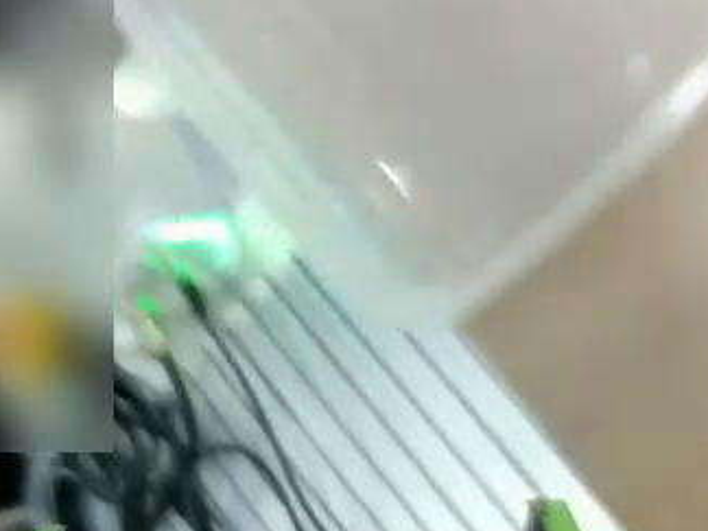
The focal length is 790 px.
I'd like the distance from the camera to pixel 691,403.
approximately 35.5 cm
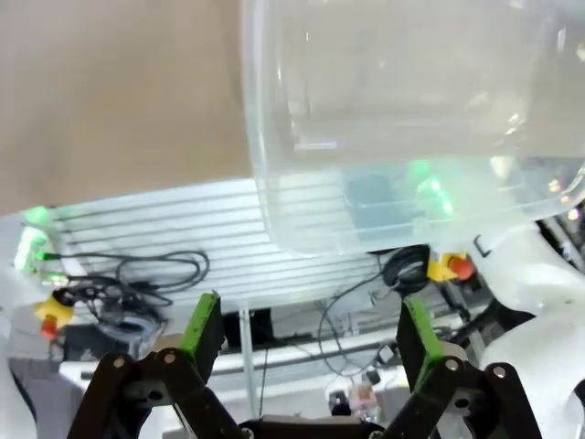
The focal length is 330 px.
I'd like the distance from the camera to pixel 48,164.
approximately 24.7 cm
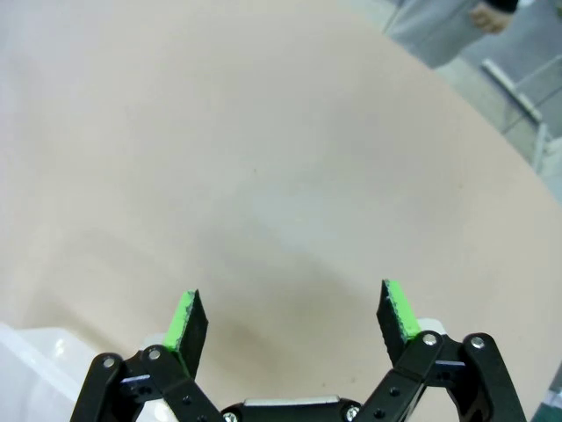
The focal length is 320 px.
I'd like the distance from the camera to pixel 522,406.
approximately 27.1 cm
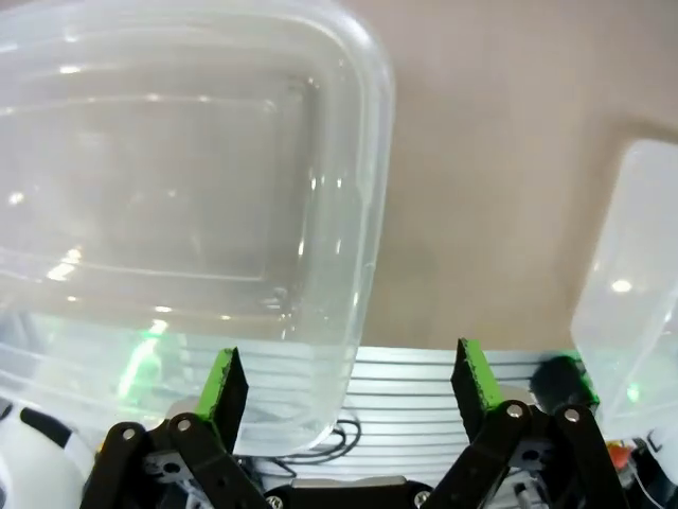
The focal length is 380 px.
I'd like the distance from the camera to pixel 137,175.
approximately 21.3 cm
